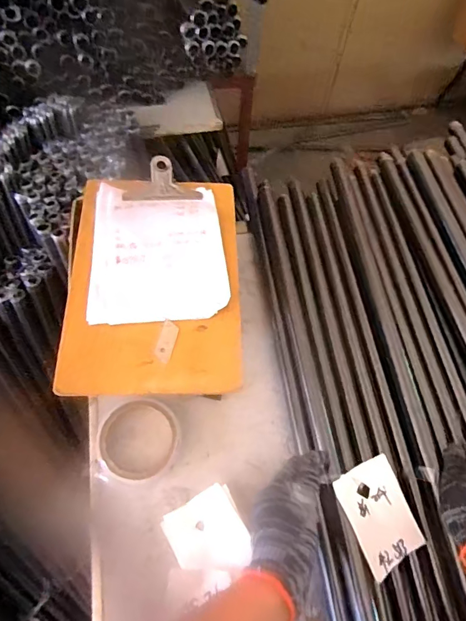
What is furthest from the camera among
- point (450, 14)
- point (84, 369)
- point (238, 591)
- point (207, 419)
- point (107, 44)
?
point (450, 14)

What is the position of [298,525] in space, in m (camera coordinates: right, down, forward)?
(0.059, 0.193, 0.375)

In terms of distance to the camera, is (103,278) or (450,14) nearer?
(103,278)

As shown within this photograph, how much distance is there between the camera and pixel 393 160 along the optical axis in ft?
2.336

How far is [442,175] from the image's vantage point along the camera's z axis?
27.02 inches

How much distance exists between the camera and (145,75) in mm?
754

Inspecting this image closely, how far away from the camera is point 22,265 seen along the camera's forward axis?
0.670 metres

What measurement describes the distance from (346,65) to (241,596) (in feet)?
6.445

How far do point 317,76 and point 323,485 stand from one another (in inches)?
71.43

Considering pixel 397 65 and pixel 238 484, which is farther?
pixel 397 65

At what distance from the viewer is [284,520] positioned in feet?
1.248

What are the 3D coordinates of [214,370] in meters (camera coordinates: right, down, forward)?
(-0.019, 0.063, 0.439)

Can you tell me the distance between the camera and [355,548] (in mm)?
422

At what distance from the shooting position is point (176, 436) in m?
0.499

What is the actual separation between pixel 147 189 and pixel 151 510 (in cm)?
38.7

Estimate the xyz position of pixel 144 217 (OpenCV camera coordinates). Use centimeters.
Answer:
(-11.1, -11.7, 52.4)

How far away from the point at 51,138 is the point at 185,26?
287 millimetres

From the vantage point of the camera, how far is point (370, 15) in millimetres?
1627

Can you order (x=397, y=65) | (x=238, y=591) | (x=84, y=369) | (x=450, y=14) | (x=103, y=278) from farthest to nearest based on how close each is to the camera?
(x=397, y=65), (x=450, y=14), (x=103, y=278), (x=84, y=369), (x=238, y=591)

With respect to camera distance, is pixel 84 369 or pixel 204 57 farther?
pixel 204 57

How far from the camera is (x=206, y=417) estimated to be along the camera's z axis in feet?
1.725

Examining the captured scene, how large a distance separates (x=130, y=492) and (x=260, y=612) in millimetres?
200

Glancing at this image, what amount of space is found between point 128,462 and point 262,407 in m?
0.178
